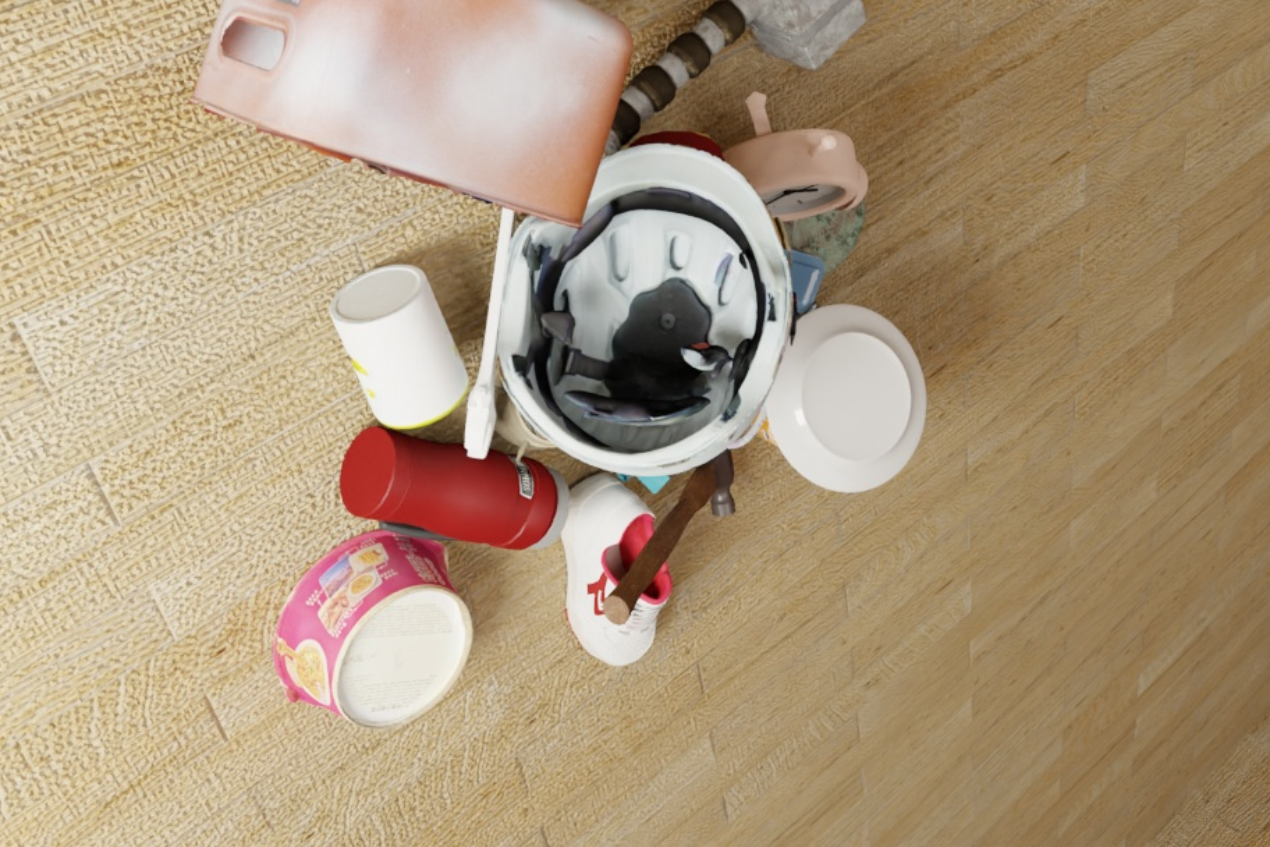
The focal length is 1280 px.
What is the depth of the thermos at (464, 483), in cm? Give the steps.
Edge pixels: (341, 467), (566, 513)
True size parallel to the image plane ≈ 20.1 cm
Size in pixels = √((566 − 341)² + (513 − 467)²) = 230 px
Distance from the camera = focal length × true size ÷ size in pixels = 1280 × 20.1 ÷ 230 = 111.9 cm
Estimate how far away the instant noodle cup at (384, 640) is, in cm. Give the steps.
Edge pixels: (275, 628), (473, 627)
True size parallel to the image plane ≈ 17.3 cm
Size in pixels = √((473 − 275)² + (628 − 627)²) = 198 px
Distance from the camera = focal length × true size ÷ size in pixels = 1280 × 17.3 ÷ 198 = 111.8 cm
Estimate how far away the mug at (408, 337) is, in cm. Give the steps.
Edge pixels: (366, 272), (432, 424)
True size parallel to the image plane ≈ 13.2 cm
Size in pixels = √((432 − 366)² + (424 − 272)²) = 166 px
Distance from the camera = focal length × true size ÷ size in pixels = 1280 × 13.2 ÷ 166 = 101.8 cm
